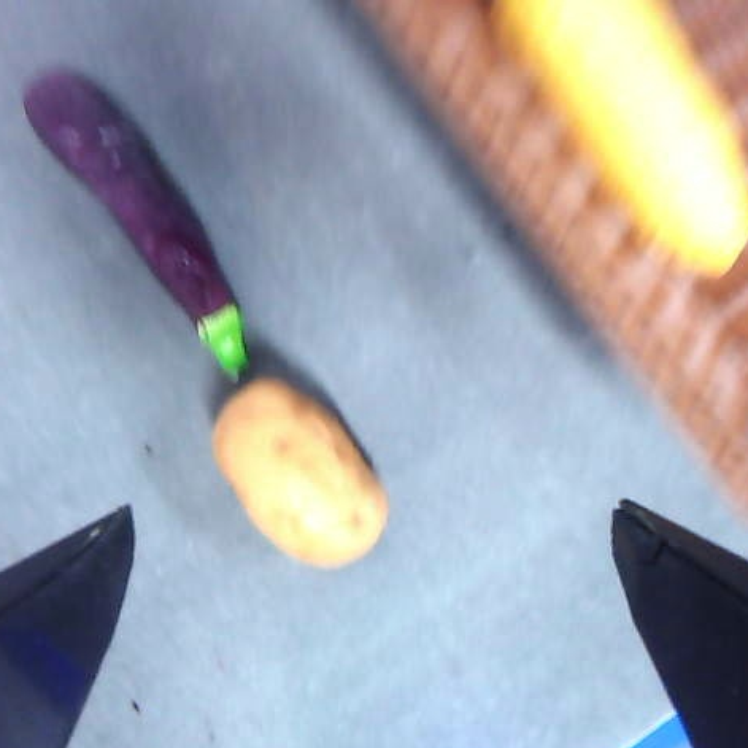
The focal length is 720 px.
Input: How broad is the potato located at <308, 491>?
Output: Roughly 56 millimetres.
Input: The length of the potato located at <308, 491> is what?
Output: Roughly 93 millimetres.
Input: depth from camera for the potato located at <308, 491>
Output: Roughly 314 millimetres.
